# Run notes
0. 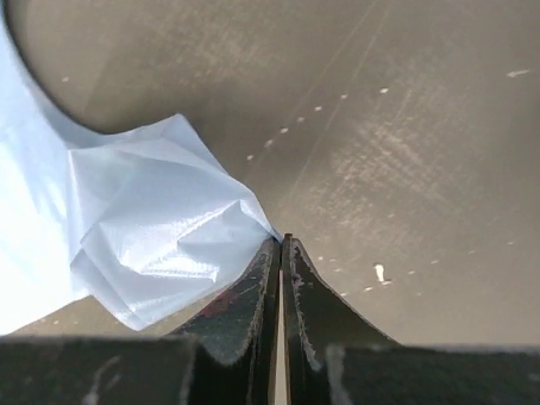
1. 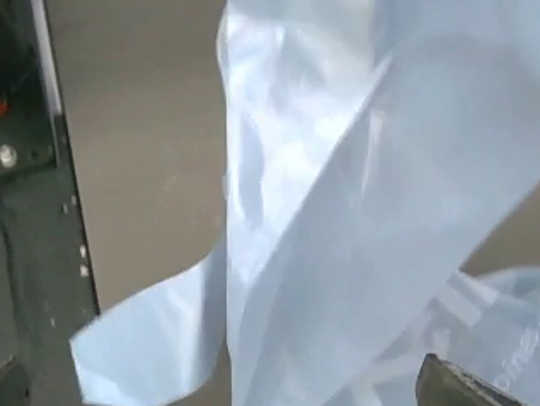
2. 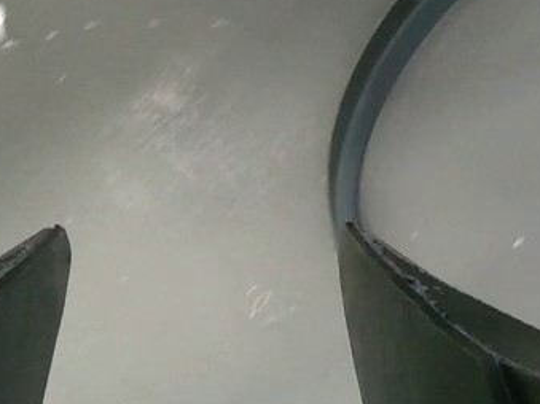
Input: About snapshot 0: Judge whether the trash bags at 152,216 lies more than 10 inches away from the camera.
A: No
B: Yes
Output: A
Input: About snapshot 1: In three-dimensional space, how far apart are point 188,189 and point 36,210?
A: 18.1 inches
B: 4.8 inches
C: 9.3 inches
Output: B
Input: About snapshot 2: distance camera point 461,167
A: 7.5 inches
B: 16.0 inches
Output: A
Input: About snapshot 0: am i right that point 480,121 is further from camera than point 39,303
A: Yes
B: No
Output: B
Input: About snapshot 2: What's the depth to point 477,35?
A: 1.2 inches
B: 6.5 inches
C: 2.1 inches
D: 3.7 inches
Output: B
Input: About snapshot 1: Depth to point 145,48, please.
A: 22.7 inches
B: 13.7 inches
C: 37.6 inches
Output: A
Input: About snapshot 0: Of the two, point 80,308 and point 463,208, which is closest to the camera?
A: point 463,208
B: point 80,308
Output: A
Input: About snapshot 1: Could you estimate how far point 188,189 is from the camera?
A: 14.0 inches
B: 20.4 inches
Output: B
